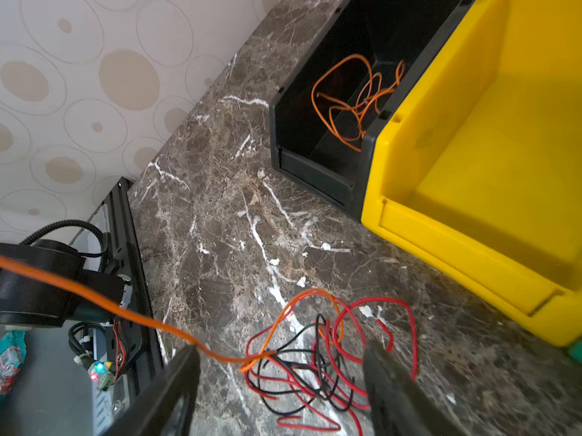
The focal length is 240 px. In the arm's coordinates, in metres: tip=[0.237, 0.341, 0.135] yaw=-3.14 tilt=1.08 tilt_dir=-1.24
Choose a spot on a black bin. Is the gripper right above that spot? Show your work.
Black bin: at (391, 31)
Spot straight below the gripper: (362, 358)
Error right in the image ~ 0.087 m
Error up in the image ~ 0.266 m
Image right, in the arm's axes = (cos(yaw), sin(yaw)) = (cos(-3.14), sin(-3.14)) = (-1.000, -0.002)
Image up, in the arm's axes = (-sin(yaw), cos(yaw)) = (0.002, -1.000)
Move = error right * image right + error up * image up = 0.087 * (-1.000, -0.002) + 0.266 * (0.002, -1.000) = (-0.086, -0.266) m
Goal = tip + move = (0.237, 0.341) + (-0.086, -0.266) = (0.151, 0.075) m
Length of the move = sqrt((-0.086)**2 + (-0.266)**2) = 0.280 m
Lined up (within 0.02 m)? 0.280 >= 0.02, so no
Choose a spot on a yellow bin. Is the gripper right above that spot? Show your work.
Yellow bin: at (498, 189)
Spot straight below the gripper: (362, 358)
Error right in the image ~ 0.116 m
Error up in the image ~ 0.099 m
Image right, in the arm's axes = (cos(yaw), sin(yaw)) = (cos(-3.14), sin(-3.14)) = (-1.000, -0.002)
Image up, in the arm's axes = (-sin(yaw), cos(yaw)) = (0.002, -1.000)
Move = error right * image right + error up * image up = 0.116 * (-1.000, -0.002) + 0.099 * (0.002, -1.000) = (-0.116, -0.099) m
Goal = tip + move = (0.237, 0.341) + (-0.116, -0.099) = (0.121, 0.242) m
Length of the move = sqrt((-0.116)**2 + (-0.099)**2) = 0.153 m
Lined up (within 0.02 m)? 0.153 >= 0.02, so no
